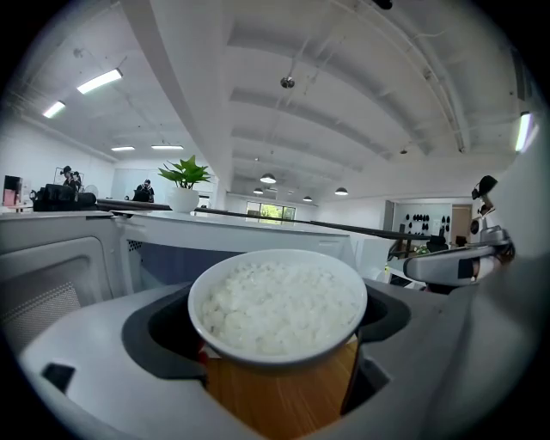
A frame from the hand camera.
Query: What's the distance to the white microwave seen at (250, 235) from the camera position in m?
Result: 0.16
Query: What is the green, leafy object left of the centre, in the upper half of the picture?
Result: A plant in a white pot
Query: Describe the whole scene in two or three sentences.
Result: A wide-angle view shows a white bowl of white rice between the dark-tipped jaws of a gripper, above a wooden surface. Behind it is a pale appliance-like structure with a leafy green plant in a white pot standing beyond its top edge. The background is a large white room with a beamed ceiling, hanging lamps and bright strip lights.
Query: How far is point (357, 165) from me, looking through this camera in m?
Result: 4.73
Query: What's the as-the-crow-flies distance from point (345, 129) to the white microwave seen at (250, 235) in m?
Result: 4.49
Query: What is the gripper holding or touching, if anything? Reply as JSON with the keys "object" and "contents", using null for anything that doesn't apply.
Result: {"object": "white bowl", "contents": "white rice"}
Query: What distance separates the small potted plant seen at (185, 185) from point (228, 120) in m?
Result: 3.84
